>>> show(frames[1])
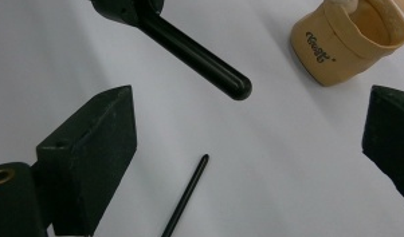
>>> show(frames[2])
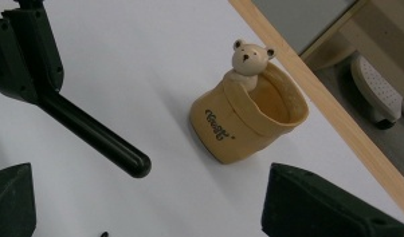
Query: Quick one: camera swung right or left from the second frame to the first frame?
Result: left
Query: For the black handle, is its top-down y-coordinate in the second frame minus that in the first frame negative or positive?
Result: positive
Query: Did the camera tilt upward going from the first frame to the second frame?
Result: yes
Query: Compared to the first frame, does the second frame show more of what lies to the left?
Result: no
